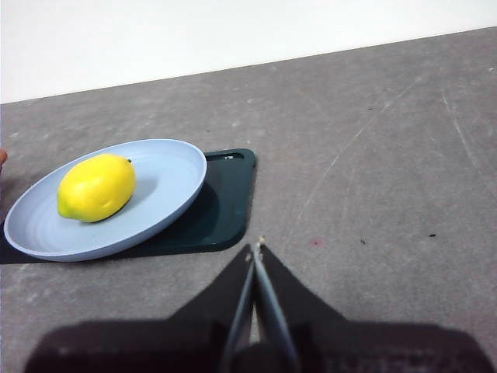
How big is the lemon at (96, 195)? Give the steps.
Physical span ~ 6.5 cm
Endpoints: (96, 155), (96, 221)
Span in the image = 221 - 155 = 66 px
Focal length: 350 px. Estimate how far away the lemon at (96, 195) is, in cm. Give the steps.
Distance = focal length * physical span / span in the image = 350 * 6.5 / 66 = 34.5 cm
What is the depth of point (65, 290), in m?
0.292
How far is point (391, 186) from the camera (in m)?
0.328
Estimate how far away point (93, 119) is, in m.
0.606
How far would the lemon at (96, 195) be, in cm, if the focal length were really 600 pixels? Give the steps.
Distance = focal length * physical span / span in the image = 600 * 6.5 / 66 = 59.1 cm
